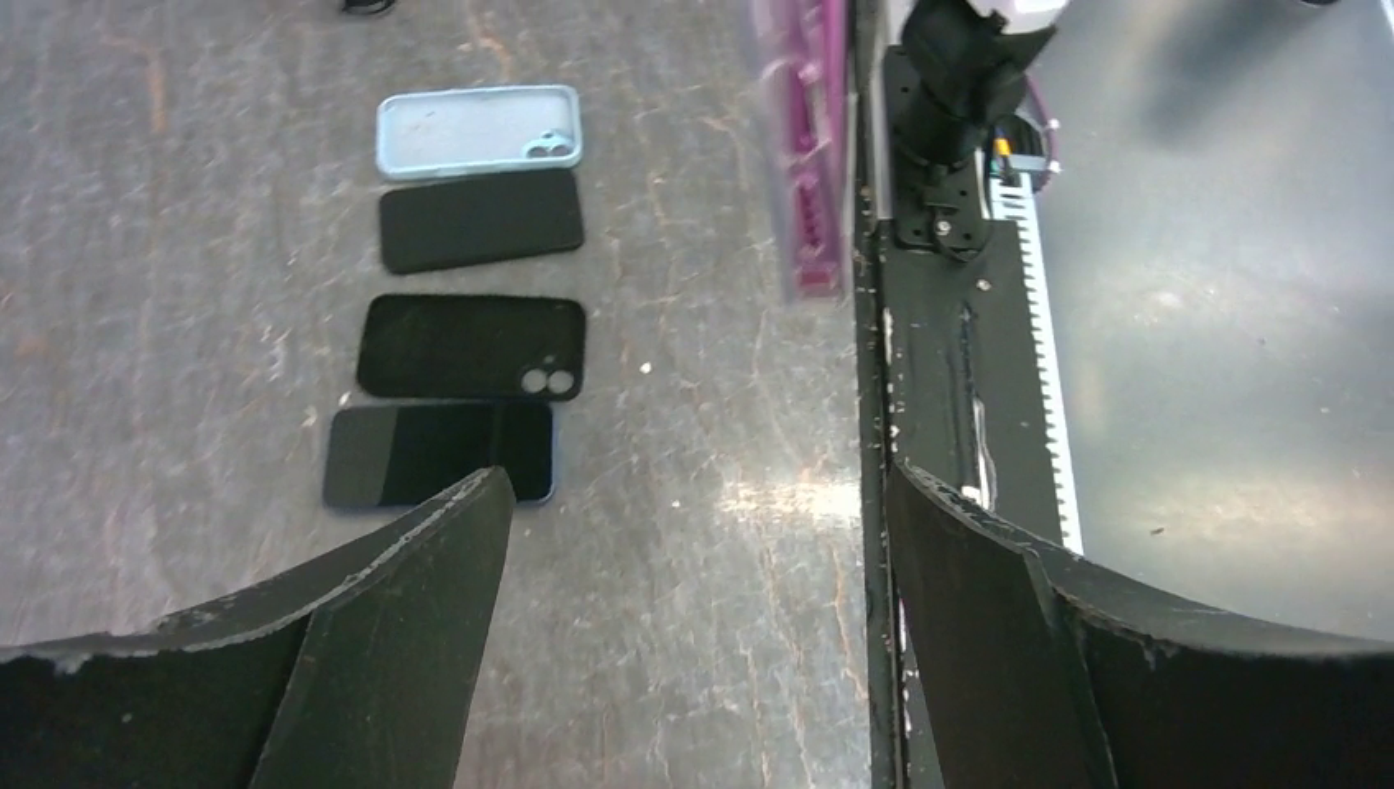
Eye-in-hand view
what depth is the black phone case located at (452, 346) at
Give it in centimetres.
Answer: About 49.1 centimetres
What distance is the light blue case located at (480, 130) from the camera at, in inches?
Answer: About 21.9 inches
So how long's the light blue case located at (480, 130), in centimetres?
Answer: About 15.7 centimetres
